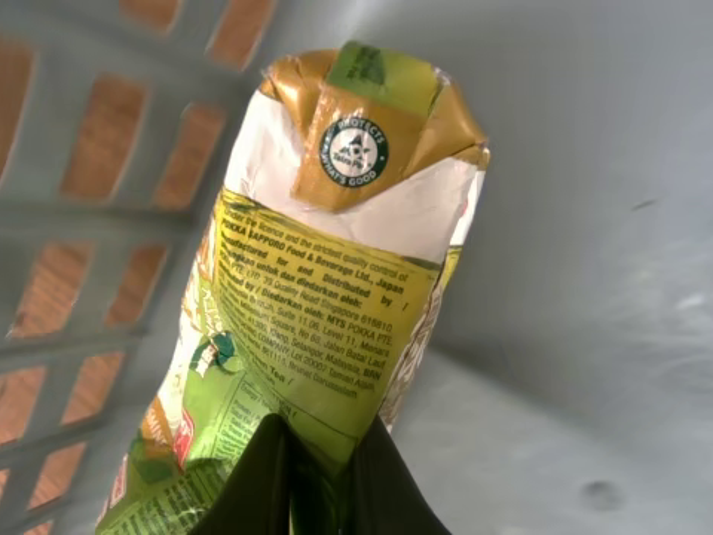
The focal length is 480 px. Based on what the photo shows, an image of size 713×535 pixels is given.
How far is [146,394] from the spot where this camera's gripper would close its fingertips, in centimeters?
8.0

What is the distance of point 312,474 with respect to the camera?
79 mm

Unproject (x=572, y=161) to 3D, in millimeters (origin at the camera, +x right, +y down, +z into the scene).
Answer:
(44, -22, 104)

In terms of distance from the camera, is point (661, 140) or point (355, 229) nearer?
point (355, 229)

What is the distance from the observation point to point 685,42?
0.312 ft

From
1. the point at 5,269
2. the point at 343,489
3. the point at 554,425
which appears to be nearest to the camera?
the point at 343,489

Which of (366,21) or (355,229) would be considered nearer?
(355,229)

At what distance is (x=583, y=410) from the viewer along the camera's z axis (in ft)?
0.359

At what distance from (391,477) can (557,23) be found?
0.306 ft

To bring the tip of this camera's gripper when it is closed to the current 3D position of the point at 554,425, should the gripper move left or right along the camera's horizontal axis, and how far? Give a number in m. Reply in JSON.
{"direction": "right", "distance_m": 0.054}

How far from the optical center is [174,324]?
14.2 centimetres

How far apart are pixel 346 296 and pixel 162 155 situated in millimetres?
57

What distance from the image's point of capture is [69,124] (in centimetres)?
8.3

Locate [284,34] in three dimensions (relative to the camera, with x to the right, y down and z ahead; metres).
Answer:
(-0.017, -0.055, 0.112)

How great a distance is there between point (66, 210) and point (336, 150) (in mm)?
57

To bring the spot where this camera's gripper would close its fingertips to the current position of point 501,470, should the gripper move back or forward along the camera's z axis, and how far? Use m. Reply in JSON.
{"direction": "forward", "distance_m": 0.023}

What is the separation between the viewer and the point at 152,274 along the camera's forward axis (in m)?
0.123

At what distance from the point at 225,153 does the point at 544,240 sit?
78 millimetres

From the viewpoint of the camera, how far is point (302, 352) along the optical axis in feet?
0.261

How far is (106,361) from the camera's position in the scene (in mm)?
128

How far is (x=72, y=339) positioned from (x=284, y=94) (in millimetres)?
82

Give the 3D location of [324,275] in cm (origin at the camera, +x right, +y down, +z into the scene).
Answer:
(-0.5, 0.1, 7.9)

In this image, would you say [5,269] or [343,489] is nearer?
[343,489]

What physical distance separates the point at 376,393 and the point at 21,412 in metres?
0.095

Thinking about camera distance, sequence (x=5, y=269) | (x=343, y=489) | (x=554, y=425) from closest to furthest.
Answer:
(x=343, y=489)
(x=5, y=269)
(x=554, y=425)

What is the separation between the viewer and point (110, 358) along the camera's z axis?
0.129 m

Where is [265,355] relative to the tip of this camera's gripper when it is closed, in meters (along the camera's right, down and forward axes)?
(-0.006, -0.019, -0.013)
